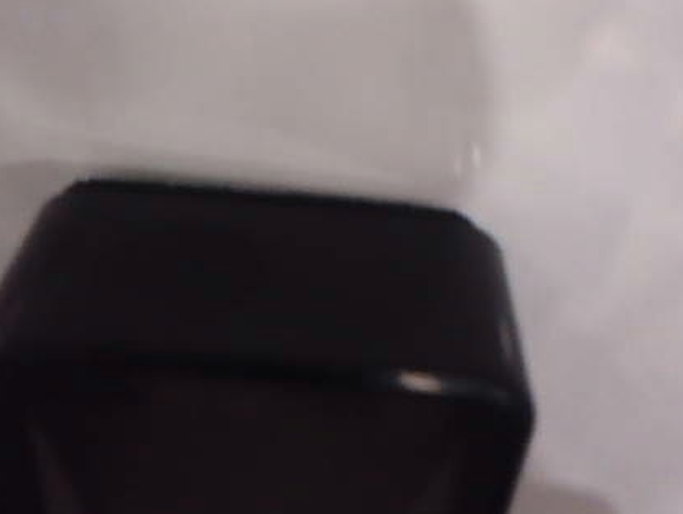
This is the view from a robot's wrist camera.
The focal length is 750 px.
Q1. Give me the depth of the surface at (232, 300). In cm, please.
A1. 8.5

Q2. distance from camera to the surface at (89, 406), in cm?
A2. 8.0

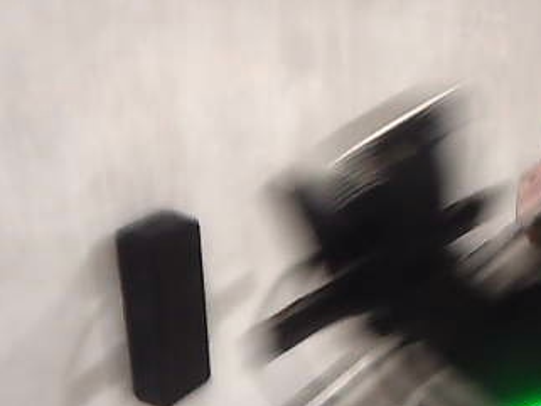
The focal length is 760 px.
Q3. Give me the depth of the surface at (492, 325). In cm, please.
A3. 33.1

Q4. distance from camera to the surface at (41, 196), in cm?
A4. 41.1

